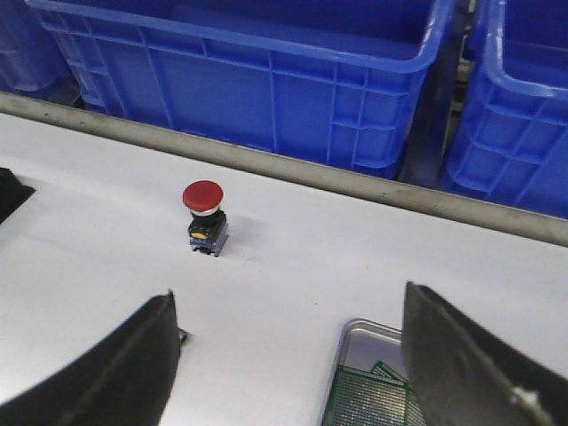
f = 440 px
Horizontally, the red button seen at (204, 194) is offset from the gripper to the left.
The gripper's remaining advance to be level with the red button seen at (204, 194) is 11 inches.
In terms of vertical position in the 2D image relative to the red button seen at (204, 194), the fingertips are further down.
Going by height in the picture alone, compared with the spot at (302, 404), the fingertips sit higher.
